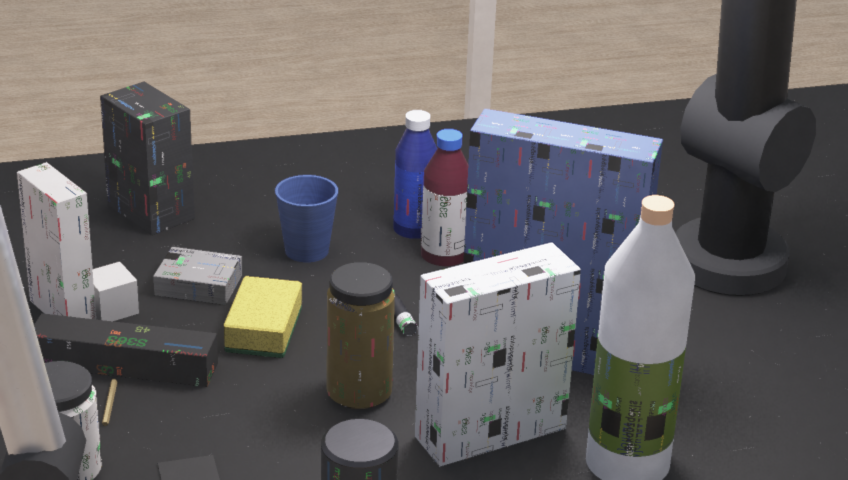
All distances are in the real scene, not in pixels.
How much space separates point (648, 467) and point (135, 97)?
812mm

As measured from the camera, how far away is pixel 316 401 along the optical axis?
6.157ft

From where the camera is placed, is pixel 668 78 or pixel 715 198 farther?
pixel 668 78

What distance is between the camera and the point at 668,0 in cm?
456.8

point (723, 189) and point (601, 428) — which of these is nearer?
point (601, 428)

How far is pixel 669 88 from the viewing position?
411.0 centimetres

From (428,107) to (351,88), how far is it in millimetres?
201

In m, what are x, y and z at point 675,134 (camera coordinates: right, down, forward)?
(0.357, -0.150, 2.446)

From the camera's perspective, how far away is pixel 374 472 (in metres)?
1.62

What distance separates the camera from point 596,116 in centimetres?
248.7

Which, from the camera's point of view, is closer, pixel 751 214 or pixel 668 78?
pixel 751 214

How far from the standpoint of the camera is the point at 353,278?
181.4cm

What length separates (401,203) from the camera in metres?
2.16

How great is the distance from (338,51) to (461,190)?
2.21 meters

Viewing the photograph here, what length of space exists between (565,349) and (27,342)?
0.58 metres

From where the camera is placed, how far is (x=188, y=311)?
2.02 meters

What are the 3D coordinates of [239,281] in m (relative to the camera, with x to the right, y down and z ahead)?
(-0.222, 0.050, 2.079)
